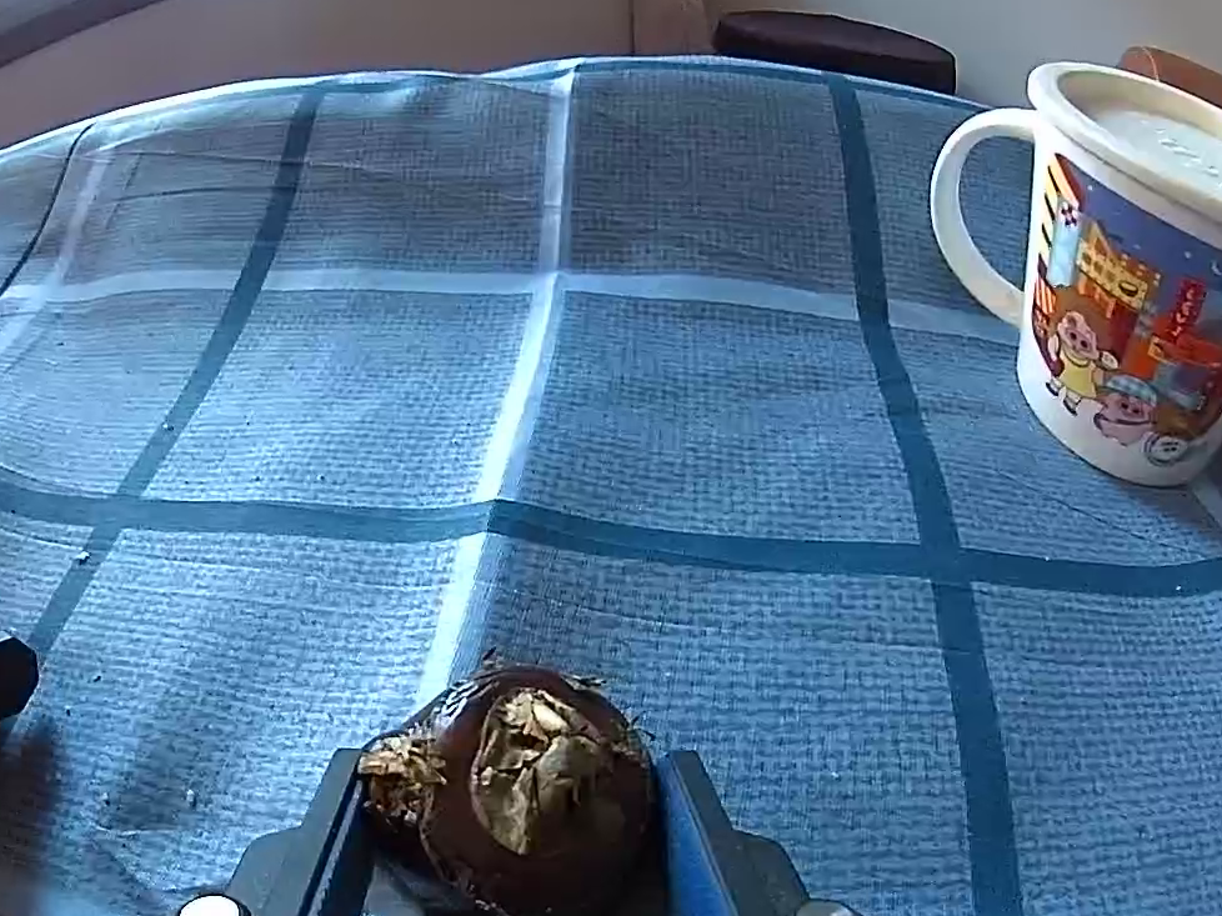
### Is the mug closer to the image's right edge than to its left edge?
yes

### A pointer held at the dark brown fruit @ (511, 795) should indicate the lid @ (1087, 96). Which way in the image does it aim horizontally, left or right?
right

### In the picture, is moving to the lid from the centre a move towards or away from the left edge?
away from

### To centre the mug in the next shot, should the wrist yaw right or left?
right

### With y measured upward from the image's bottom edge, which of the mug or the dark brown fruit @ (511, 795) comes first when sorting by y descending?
the mug

